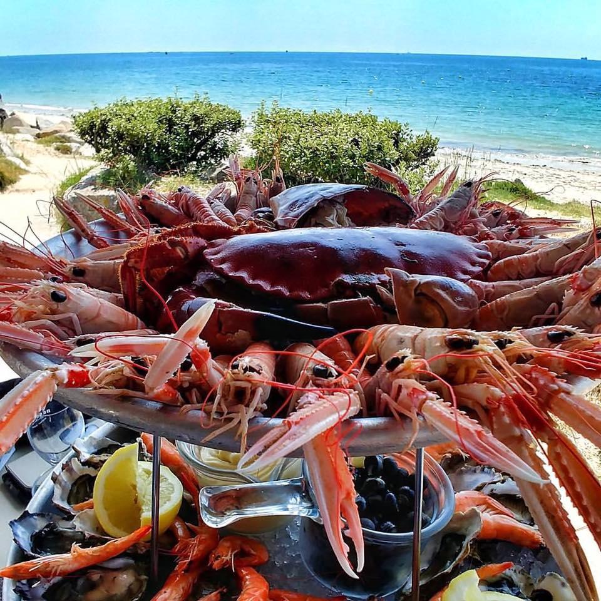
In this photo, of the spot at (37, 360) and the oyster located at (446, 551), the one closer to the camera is the spot at (37, 360).
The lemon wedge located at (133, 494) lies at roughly 22 in from the camera.
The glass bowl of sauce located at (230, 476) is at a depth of 21 in.
